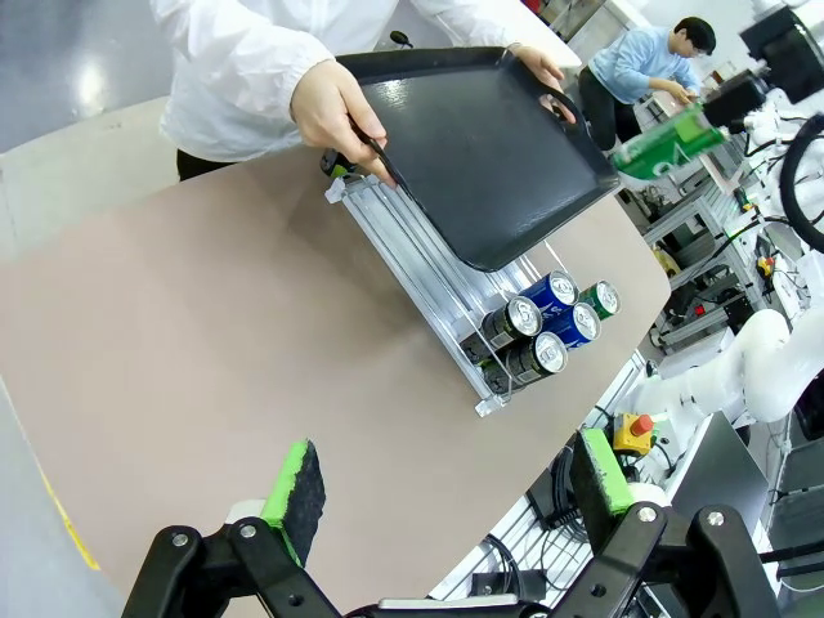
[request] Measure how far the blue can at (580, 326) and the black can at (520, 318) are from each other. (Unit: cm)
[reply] 8.7 cm
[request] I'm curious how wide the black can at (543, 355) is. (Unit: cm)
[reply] 5.3 cm
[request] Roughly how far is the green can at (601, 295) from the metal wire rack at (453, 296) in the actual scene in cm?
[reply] 21.1 cm
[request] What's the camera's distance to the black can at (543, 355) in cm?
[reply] 54.0 cm
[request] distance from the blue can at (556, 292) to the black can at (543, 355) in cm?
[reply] 8.5 cm
